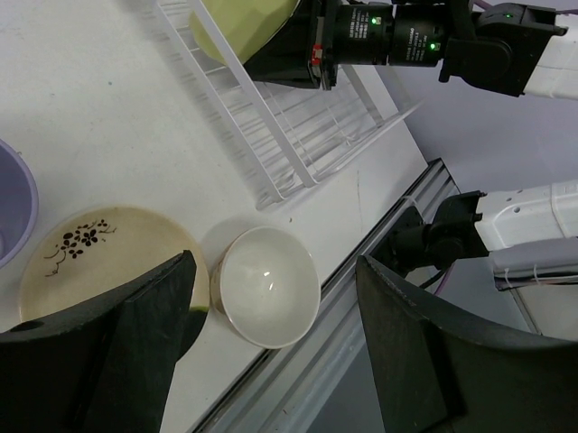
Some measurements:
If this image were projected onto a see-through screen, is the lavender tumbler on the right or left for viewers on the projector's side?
left
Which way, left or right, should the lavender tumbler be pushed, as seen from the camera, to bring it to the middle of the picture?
right
